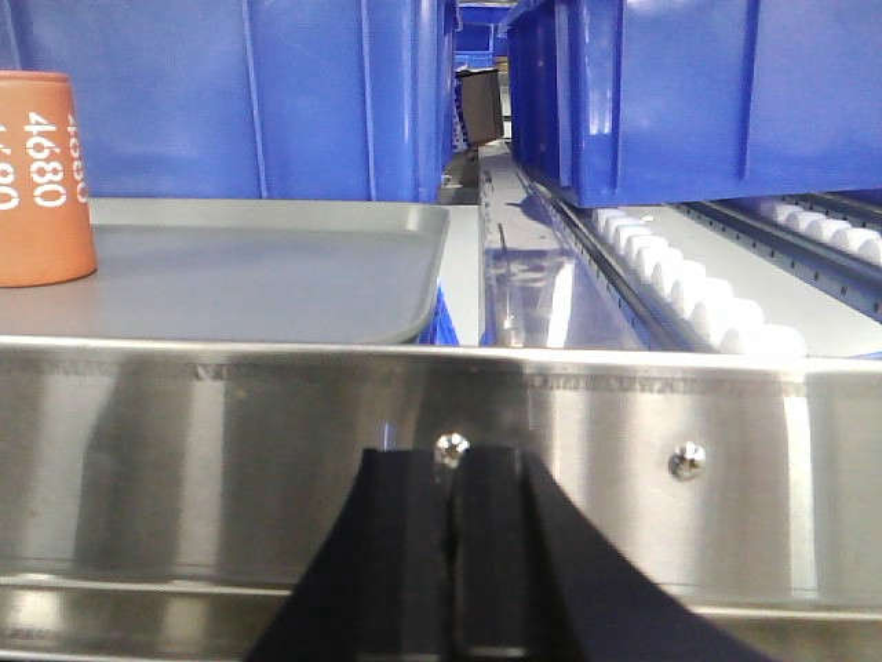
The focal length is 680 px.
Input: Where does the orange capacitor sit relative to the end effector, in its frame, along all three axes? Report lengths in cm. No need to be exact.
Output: left by 15, up by 2, forward by 17
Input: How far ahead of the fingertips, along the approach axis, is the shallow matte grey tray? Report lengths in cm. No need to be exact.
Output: 19
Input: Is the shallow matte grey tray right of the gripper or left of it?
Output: left
